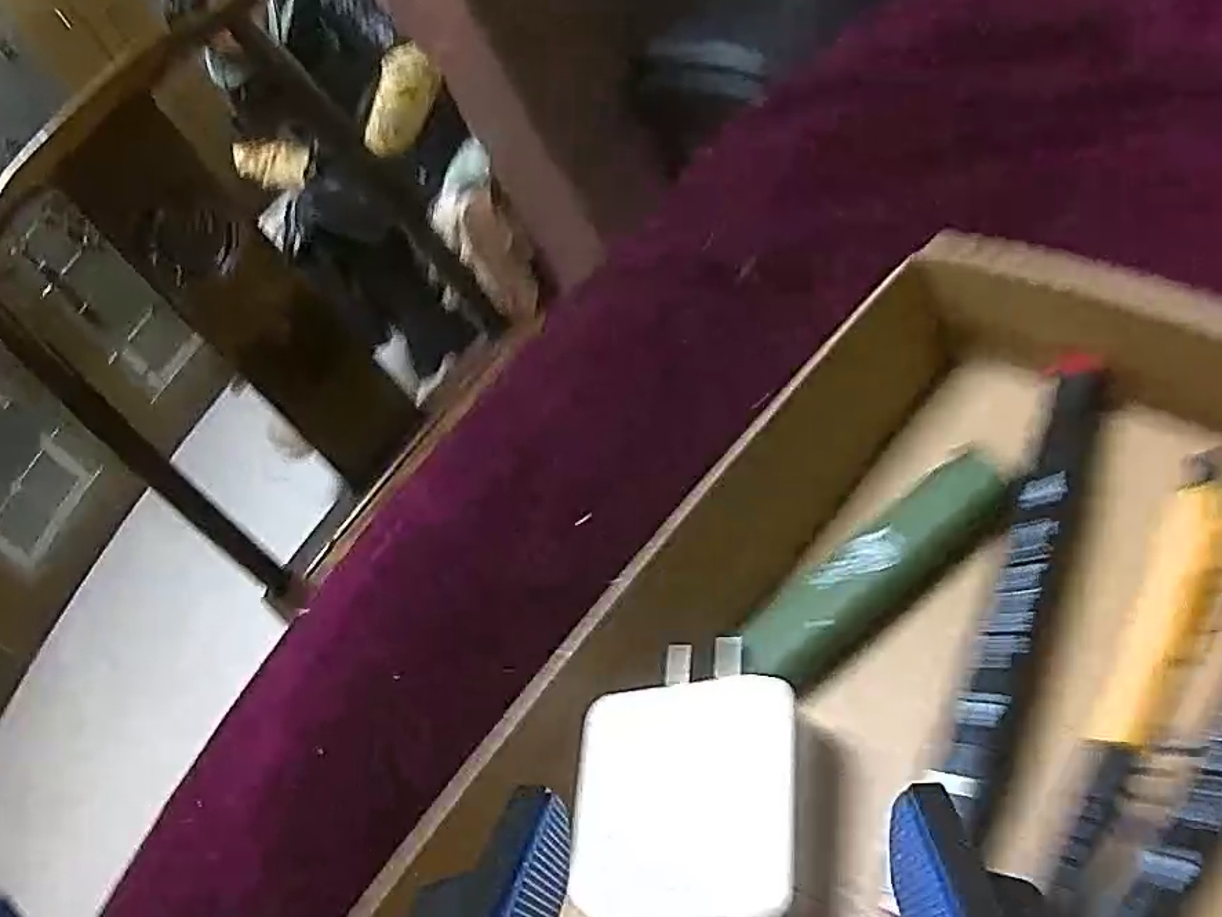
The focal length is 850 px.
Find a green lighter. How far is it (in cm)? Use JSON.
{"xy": [879, 564], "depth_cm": 19.3}
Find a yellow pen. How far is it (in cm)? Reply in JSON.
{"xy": [1167, 593], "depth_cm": 16.6}
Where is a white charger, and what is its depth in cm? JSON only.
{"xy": [694, 811], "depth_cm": 16.2}
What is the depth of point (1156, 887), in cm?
12.9
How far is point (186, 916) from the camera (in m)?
0.23
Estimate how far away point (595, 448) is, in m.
0.27
